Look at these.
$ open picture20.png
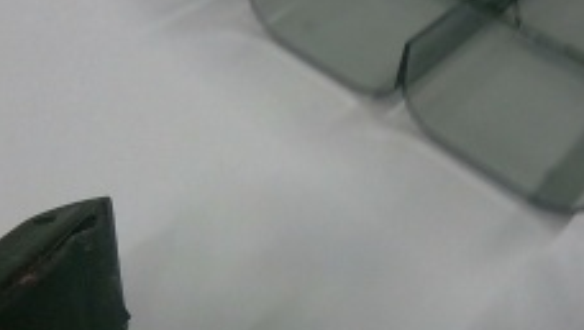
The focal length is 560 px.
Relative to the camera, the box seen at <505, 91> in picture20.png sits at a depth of 16.7 centimetres.
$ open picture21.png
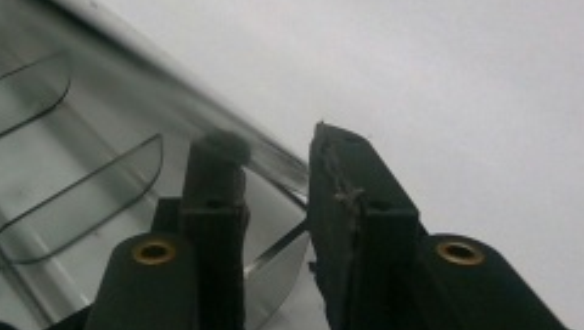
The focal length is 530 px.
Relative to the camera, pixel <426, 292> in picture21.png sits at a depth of 7.0 centimetres.
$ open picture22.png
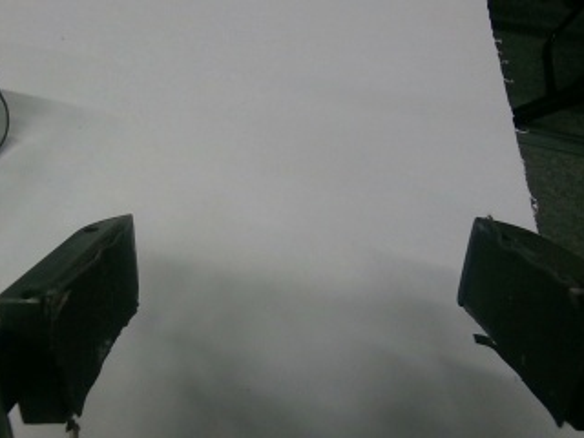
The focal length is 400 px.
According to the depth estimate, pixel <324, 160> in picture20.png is 15.2 centimetres from the camera.
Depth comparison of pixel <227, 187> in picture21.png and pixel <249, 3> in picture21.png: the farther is pixel <249, 3> in picture21.png.
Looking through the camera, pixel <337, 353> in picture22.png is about 11.9 centimetres away.
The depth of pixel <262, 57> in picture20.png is 17.9 centimetres.
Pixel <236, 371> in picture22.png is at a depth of 11.2 centimetres.
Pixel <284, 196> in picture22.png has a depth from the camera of 15.5 centimetres.
